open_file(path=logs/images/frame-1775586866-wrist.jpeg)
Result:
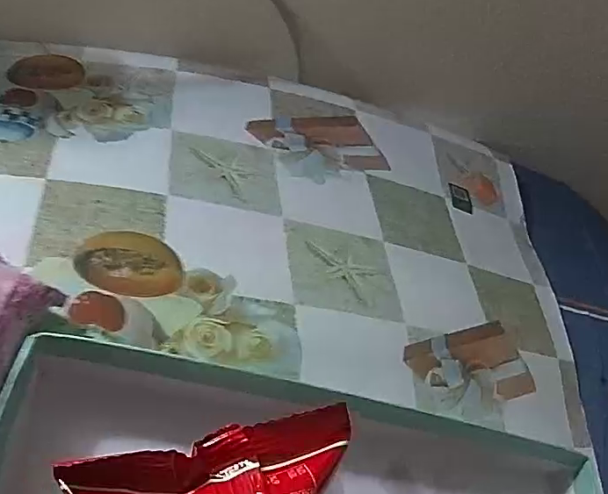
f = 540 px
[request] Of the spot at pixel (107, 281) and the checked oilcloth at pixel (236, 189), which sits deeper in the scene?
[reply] The checked oilcloth at pixel (236, 189).
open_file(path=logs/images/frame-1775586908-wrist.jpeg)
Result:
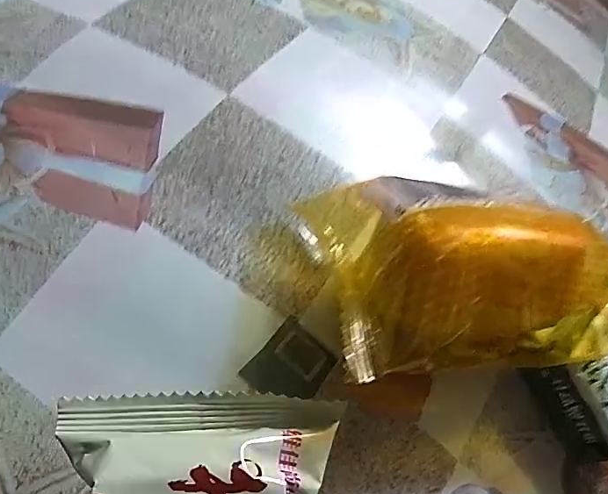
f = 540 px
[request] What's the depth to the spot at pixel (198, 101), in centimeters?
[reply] 18.9 cm.
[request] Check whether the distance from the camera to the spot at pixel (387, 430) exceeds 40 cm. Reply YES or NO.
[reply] NO.
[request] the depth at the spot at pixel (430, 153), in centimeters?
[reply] 20.8 cm.
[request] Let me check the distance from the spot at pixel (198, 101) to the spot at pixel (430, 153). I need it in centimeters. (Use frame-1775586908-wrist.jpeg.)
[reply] 8.9 cm.
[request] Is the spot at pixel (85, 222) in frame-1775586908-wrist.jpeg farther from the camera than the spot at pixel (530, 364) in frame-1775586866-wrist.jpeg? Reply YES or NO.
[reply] NO.
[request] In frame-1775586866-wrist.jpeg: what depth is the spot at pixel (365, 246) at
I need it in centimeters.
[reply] 32.5 cm.
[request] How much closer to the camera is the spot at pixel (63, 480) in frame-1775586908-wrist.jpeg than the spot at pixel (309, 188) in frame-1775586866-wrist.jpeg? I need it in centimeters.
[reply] 21.8 cm.
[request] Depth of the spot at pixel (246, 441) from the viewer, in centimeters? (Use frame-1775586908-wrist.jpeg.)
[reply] 10.6 cm.
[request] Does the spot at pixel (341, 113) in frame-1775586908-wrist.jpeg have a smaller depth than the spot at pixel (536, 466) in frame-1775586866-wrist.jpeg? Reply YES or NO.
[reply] YES.
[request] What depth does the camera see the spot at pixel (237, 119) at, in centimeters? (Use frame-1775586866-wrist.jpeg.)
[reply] 35.5 cm.
